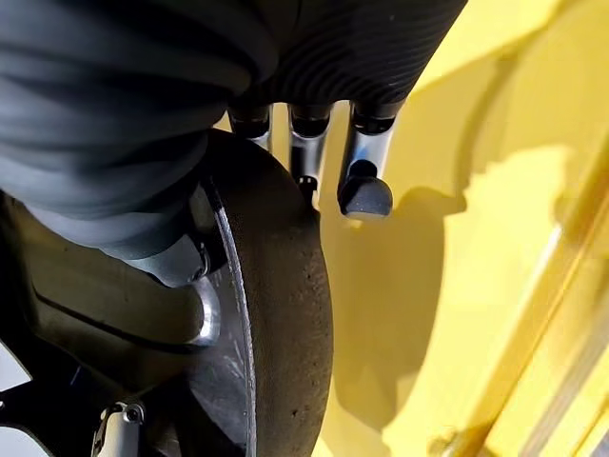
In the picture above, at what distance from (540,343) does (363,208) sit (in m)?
0.120

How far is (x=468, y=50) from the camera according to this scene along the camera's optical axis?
0.492ft

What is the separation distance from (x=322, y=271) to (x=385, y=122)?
0.176ft

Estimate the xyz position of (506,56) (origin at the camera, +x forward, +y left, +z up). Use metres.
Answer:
(0.142, -0.103, 0.088)

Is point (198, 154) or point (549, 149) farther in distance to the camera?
point (549, 149)

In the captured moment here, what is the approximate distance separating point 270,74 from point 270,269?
0.047 meters

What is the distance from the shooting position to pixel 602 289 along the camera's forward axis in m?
0.131

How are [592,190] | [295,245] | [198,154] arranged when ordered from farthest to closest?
[592,190] > [295,245] > [198,154]

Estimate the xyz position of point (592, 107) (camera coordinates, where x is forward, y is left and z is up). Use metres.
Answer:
(0.127, -0.130, 0.058)

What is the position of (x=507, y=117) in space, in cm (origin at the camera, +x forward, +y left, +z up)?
(14.5, -10.5, 6.0)

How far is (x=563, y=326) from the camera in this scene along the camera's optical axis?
0.141 meters

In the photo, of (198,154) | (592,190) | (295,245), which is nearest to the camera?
(198,154)

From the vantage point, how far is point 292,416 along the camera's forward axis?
0.292 ft

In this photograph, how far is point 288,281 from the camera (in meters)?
0.087

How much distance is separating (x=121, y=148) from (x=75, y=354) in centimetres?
31.7

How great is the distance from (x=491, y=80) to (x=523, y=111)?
0.072ft

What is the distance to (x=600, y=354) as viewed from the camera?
13.4cm

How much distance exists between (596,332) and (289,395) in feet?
0.479

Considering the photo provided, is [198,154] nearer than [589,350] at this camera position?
Yes

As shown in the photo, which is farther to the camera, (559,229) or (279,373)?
(559,229)

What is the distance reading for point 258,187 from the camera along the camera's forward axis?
0.280 ft

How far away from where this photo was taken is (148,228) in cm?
6.6

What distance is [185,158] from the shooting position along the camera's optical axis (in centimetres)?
5.7
